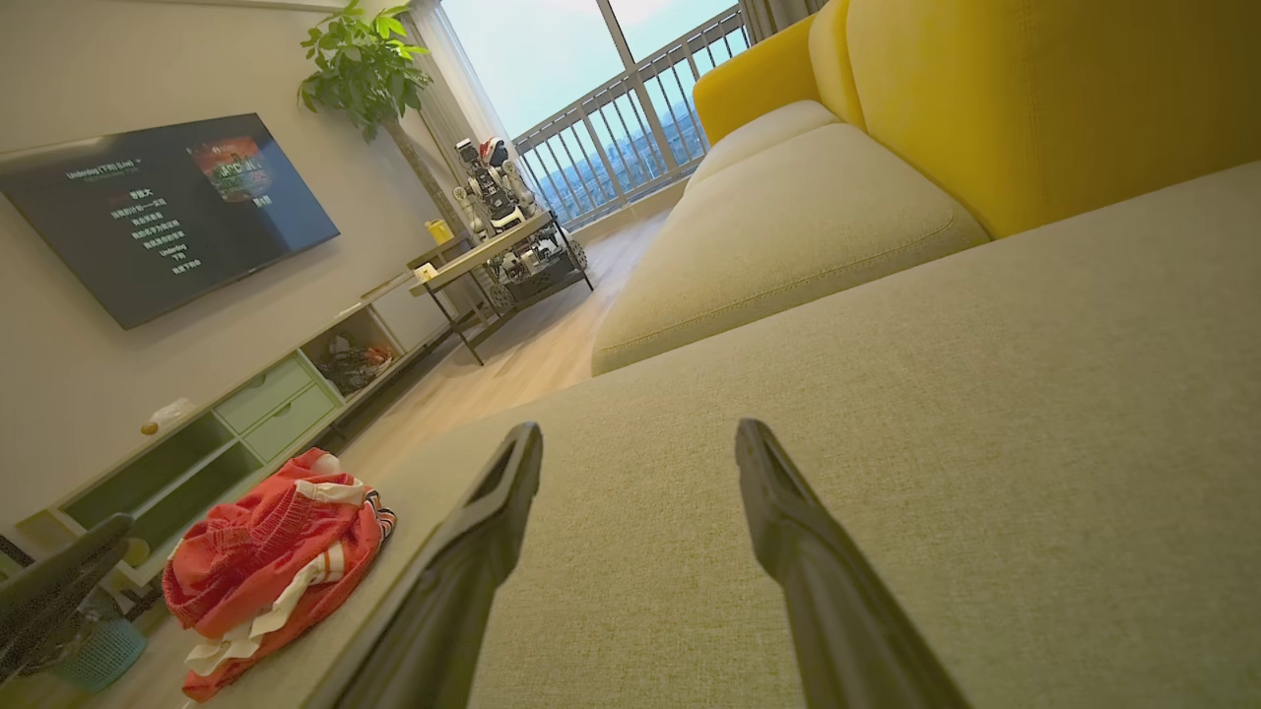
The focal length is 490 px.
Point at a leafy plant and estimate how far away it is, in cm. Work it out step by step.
Position in the image: (364, 60)
Edge pixels: (304, 106), (405, 42)
Span in the image = √((405 − 304)² + (106 − 42)²) = 120 px
Actual span ≈ 78.0 cm
Depth = focal length × actual span / span in the image = 490 × 78.0 / 120 = 318.5 cm
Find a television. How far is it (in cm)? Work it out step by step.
Position in the image: (167, 212)
Edge pixels: (133, 131), (206, 294)
Span in the image = √((206 − 133)² + (294 − 131)²) = 179 px
Actual span ≈ 79.1 cm
Depth = focal length × actual span / span in the image = 490 × 79.1 / 179 = 216.5 cm
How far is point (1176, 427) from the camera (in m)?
0.193
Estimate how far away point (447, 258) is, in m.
3.291
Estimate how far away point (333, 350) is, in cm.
266.5
